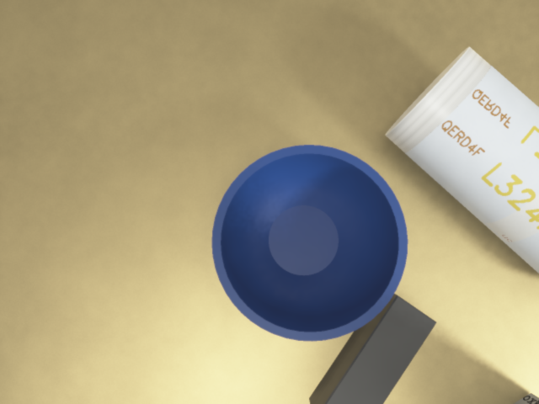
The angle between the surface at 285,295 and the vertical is 45°.
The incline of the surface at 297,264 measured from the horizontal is 0°.
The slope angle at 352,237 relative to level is 38°.
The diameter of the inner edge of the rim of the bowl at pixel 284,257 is 9.1 cm.
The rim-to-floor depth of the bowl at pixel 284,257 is 4.5 cm.
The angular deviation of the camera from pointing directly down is 4°.
